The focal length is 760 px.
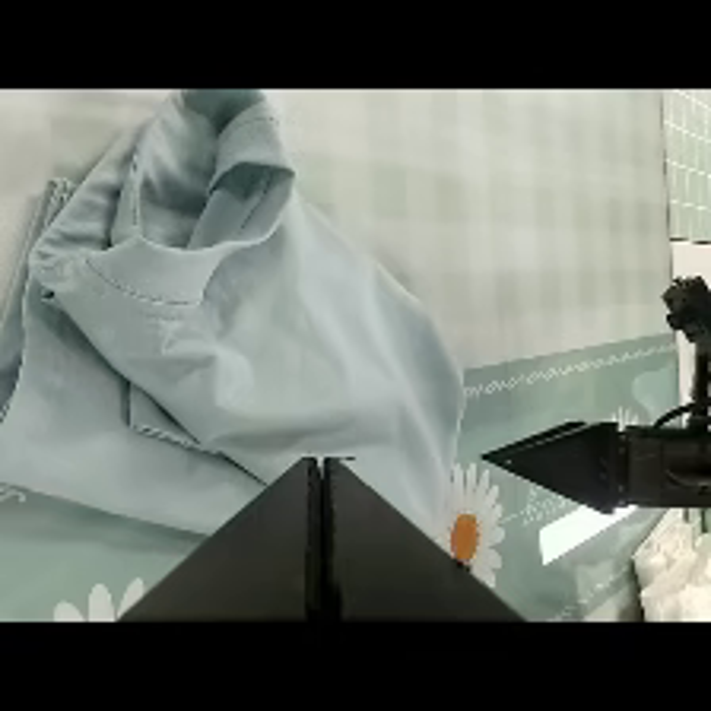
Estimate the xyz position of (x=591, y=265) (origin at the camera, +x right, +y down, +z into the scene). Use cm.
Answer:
(26.5, -10.5, 77.4)

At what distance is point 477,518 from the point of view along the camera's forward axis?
24.16 inches

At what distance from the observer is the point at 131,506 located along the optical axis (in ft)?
1.272

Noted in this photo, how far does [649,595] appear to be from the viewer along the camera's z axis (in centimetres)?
80.4

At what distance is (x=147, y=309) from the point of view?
37.6cm

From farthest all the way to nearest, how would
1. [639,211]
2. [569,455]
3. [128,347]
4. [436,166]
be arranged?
[639,211]
[436,166]
[569,455]
[128,347]

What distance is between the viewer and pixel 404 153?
55.9cm

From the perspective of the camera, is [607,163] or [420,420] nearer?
[420,420]

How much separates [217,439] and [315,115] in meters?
0.221

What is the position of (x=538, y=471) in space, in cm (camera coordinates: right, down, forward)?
(13.5, 6.8, 49.9)

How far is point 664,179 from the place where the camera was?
930 millimetres

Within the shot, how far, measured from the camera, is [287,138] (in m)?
0.475

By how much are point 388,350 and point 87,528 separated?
0.819 feet

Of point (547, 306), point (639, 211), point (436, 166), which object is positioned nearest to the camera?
point (436, 166)

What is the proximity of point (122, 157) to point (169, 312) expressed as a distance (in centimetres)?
8.4

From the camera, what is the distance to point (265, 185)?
0.450m

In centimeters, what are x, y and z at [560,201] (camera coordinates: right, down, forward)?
(21.9, -15.9, 72.8)

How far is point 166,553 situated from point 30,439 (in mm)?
98

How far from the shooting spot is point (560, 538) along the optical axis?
0.711 metres

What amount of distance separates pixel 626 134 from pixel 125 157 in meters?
0.646

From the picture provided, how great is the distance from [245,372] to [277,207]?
10.1 cm

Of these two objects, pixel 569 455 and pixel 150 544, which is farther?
pixel 569 455

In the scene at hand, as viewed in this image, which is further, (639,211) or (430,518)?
(639,211)
